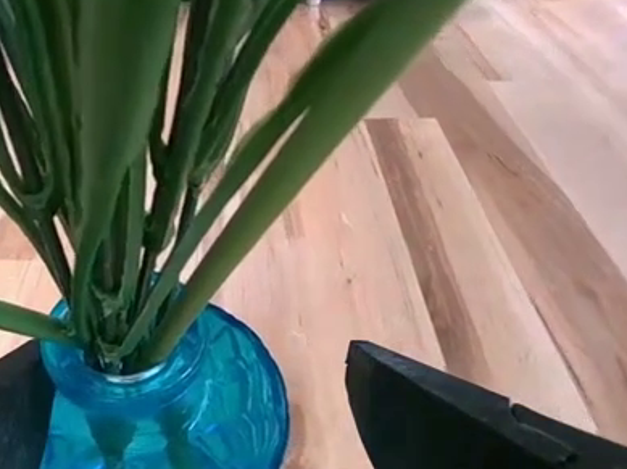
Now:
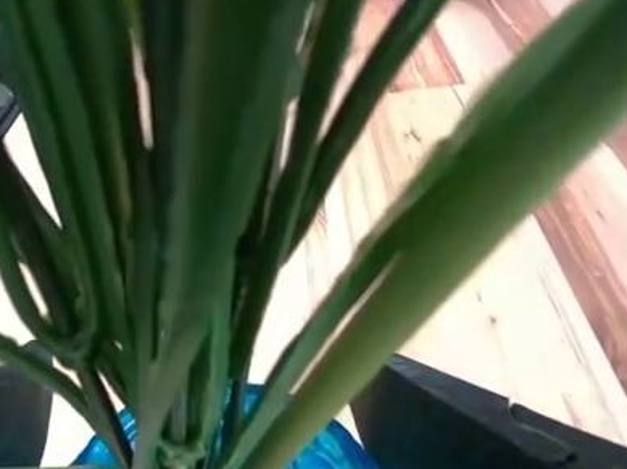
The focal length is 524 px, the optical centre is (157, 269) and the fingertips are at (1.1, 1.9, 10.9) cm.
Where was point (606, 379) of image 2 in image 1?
[425, 326]
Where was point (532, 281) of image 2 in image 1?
[382, 249]
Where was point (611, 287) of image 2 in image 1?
[439, 259]
